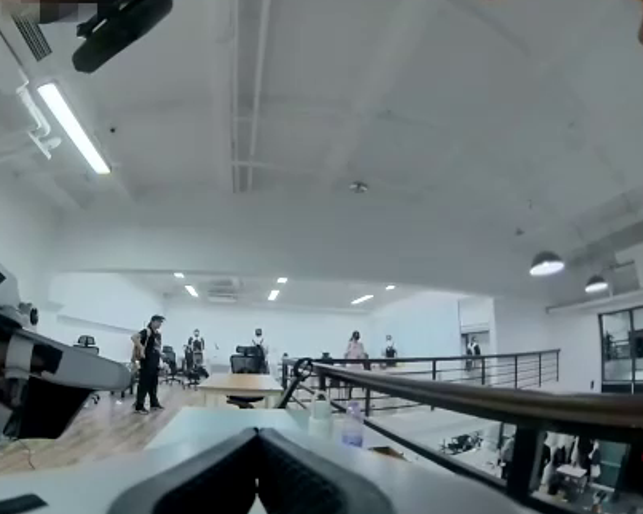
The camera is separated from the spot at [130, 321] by 12.9 feet.
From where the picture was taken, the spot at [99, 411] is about 7.0 feet away.
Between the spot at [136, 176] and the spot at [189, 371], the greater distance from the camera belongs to the spot at [189, 371].
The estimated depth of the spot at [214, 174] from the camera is 10.6 feet.
